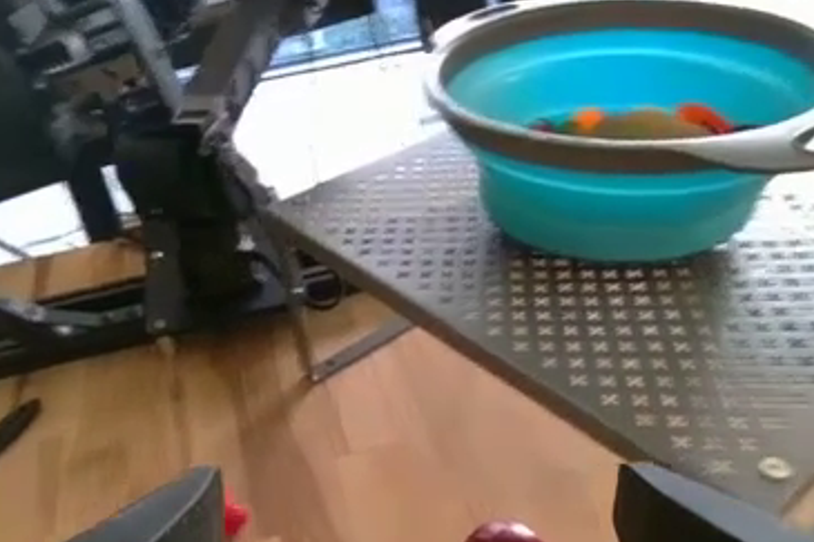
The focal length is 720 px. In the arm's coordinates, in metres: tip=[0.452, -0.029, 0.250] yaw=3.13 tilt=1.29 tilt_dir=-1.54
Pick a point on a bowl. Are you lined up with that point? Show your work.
Bowl: pixel (596, 199)
Going straight down, the gripper lands: below the image
Gap right in the image ≈ 0.080 m
Gap up in the image ≈ 0.210 m
Image right, in the arm's axes = (cos(yaw), sin(yaw)) = (cos(3.13), sin(3.13)) = (-1.000, 0.012)
Image up, in the arm's axes = (-sin(yaw), cos(yaw)) = (-0.012, -1.000)
Move = gap right · image right + gap up · image up = 0.080 · (-1.000, 0.012) + 0.210 · (-0.012, -1.000) = (-0.083, -0.209) m
New position = tip + move = (0.452, -0.029) + (-0.083, -0.209) = (0.369, -0.238) m
Distance to move = √((-0.083)² + (-0.209)²) = 0.225 m
Lined up (within 0.02 m)? 0.225 ≥ 0.02, so no
